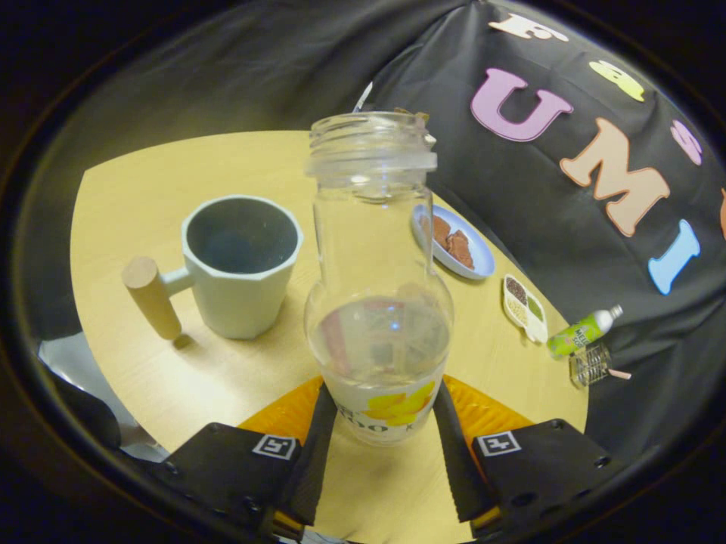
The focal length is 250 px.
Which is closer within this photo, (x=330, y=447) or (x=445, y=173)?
(x=330, y=447)

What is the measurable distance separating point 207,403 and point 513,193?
85.3 cm

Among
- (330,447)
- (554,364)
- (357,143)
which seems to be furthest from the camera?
(554,364)

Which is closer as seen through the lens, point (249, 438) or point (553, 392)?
point (249, 438)

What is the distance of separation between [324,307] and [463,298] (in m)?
0.32

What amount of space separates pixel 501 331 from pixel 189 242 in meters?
0.41

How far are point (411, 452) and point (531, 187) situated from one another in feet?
2.56

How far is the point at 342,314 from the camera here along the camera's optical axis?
0.274ft

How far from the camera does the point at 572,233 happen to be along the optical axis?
531 millimetres

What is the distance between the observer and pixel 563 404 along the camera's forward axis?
0.28 metres

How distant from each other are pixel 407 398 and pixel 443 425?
30mm

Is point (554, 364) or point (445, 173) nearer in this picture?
point (554, 364)

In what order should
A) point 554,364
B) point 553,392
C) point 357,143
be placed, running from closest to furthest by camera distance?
point 357,143 < point 553,392 < point 554,364

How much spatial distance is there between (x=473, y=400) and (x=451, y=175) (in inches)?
31.85

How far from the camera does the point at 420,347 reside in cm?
8.3

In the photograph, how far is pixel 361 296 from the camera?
0.269 ft

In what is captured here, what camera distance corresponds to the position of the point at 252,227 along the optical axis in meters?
0.18

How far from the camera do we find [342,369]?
8.6 centimetres

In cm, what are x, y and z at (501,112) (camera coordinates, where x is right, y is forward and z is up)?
(40.2, 50.9, 57.0)

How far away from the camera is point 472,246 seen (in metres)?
0.48

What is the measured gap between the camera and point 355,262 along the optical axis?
7.9 centimetres

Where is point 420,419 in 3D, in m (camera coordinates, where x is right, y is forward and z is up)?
(0.029, 0.110, -0.093)

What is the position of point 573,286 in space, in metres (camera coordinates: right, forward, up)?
(0.669, 0.579, -0.047)
